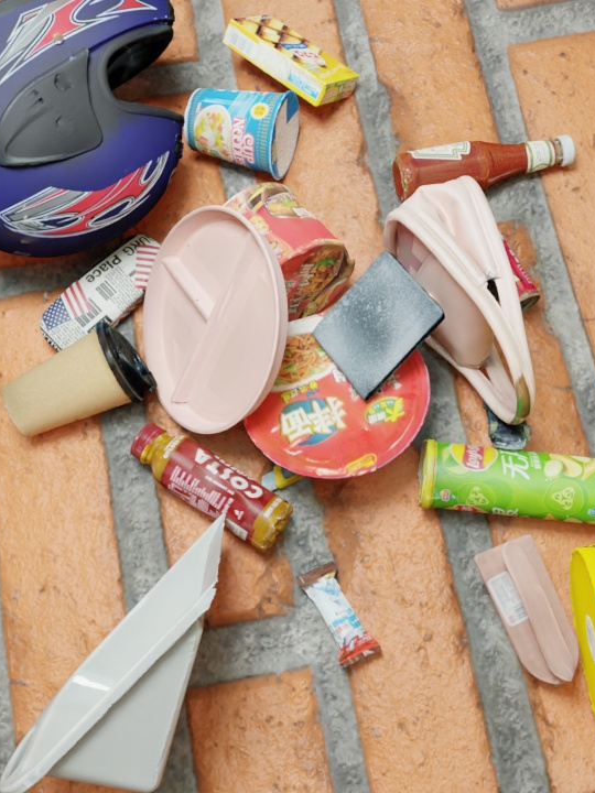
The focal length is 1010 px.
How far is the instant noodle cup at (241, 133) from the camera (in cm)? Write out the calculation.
Edge pixels: (183, 132), (299, 132)
Physical span parallel to the image plane: about 13.0 cm
Span in pixels = 299 - 183 = 116 px
Depth = focal length * physical span / span in pixels = 1010 * 13.0 / 116 = 113.2 cm
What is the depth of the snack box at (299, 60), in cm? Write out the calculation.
Edge pixels: (232, 19), (346, 98)
Physical span parallel to the image plane: about 16.0 cm
Span in pixels = sqrt((346 - 232)^2 + (98 - 19)^2) = 139 px
Depth = focal length * physical span / span in pixels = 1010 * 16.0 / 139 = 116.3 cm
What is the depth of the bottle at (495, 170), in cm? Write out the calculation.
Edge pixels: (393, 177), (574, 149)
Physical span parallel to the image plane: about 20.7 cm
Span in pixels = sqrt((574 - 393)^2 + (177 - 149)^2) = 183 px
Depth = focal length * physical span / span in pixels = 1010 * 20.7 / 183 = 114.2 cm
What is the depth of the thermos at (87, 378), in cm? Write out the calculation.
Edge pixels: (17, 429), (136, 350)
Physical span parallel to the image plane: about 14.9 cm
Span in pixels = sqrt((136 - 17)^2 + (429 - 350)^2) = 143 px
Depth = focal length * physical span / span in pixels = 1010 * 14.9 / 143 = 105.2 cm
